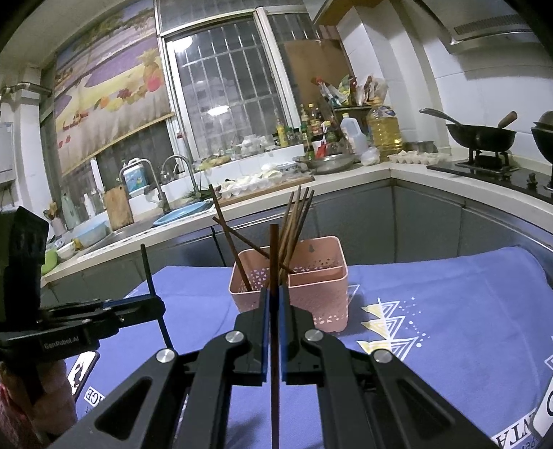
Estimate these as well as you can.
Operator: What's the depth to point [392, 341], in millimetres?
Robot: 251
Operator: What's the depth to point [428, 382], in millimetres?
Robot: 168
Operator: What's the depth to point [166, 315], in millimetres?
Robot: 425
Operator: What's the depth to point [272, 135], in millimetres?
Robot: 1283
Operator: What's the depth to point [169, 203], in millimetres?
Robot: 1222
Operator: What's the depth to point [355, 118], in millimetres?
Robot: 1096
